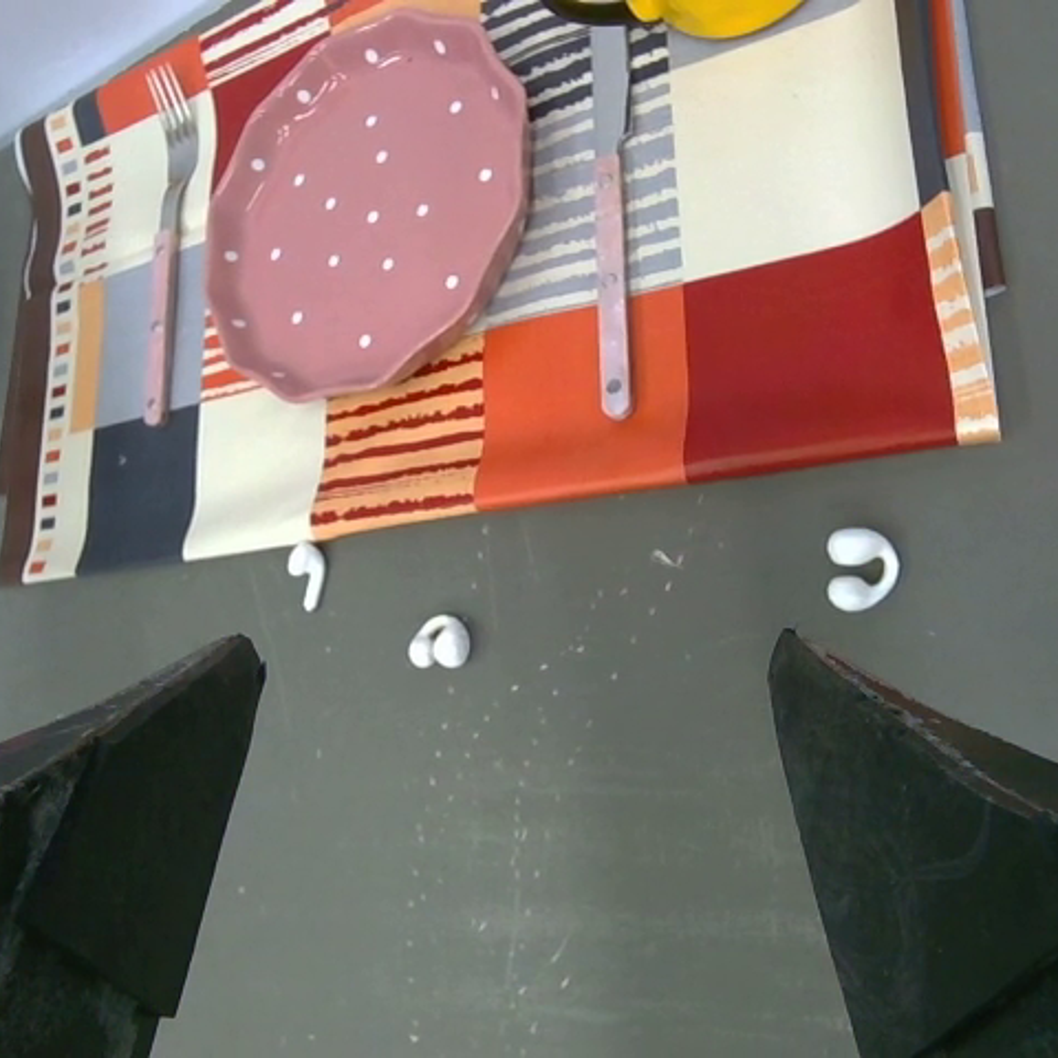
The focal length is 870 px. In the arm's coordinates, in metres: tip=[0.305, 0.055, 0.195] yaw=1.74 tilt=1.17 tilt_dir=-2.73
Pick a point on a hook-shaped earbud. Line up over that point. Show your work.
Hook-shaped earbud: pixel (851, 545)
Where the gripper would land: (768, 702)
Error right in the picture: about 0.034 m
Error up in the picture: about 0.051 m
Picture right, in the arm's axes = (cos(yaw), sin(yaw)) = (cos(1.74), sin(1.74)) = (-0.168, 0.986)
Picture up, in the arm's axes = (-sin(yaw), cos(yaw)) = (-0.986, -0.168)
Move = error right * picture right + error up * picture up = 0.034 * (-0.168, 0.986) + 0.051 * (-0.986, -0.168) = (-0.056, 0.025) m
New position = tip + move = (0.305, 0.055) + (-0.056, 0.025) = (0.249, 0.080) m
Distance to move = sqrt((-0.056)^2 + 0.025^2) = 0.061 m
Lined up already (within 0.02 m)? 0.061 >= 0.02, so no
